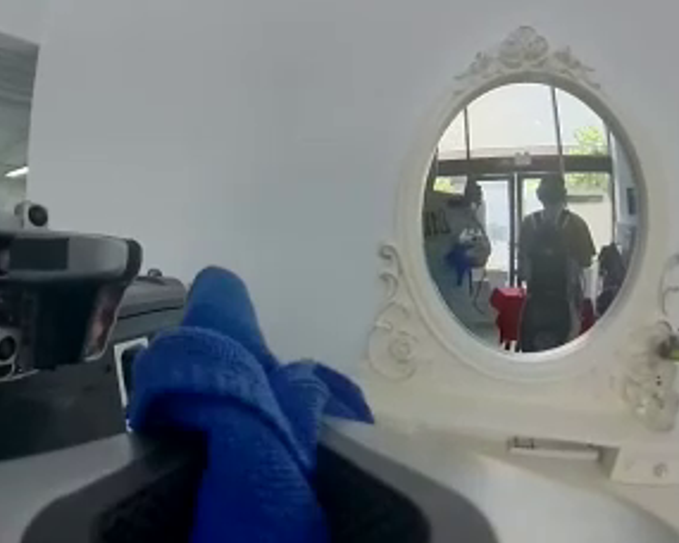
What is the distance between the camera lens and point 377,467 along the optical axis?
0.081m

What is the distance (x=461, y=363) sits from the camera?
0.761 meters

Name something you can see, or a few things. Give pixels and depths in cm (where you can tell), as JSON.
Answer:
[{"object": "mirror", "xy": [534, 215]}, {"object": "cloth", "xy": [232, 472], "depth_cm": 7.9}]

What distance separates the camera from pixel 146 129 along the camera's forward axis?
1.086m

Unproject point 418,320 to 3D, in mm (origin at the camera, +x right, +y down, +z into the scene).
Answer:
(169, 105, 784)

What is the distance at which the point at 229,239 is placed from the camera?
3.237ft

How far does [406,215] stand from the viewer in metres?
0.767

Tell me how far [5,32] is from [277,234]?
2169 mm

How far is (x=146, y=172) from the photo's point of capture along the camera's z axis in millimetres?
1093

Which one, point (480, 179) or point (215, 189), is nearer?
point (480, 179)

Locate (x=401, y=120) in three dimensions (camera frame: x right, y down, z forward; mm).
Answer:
(149, -340, 788)

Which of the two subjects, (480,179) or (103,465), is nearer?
(103,465)

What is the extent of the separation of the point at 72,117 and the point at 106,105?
0.292 m

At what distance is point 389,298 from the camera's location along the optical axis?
80.4 centimetres

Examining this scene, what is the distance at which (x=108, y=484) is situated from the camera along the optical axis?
0.058 m

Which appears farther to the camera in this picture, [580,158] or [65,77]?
[65,77]

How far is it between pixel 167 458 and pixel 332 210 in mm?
820

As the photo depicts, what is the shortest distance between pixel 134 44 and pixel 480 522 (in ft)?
5.288
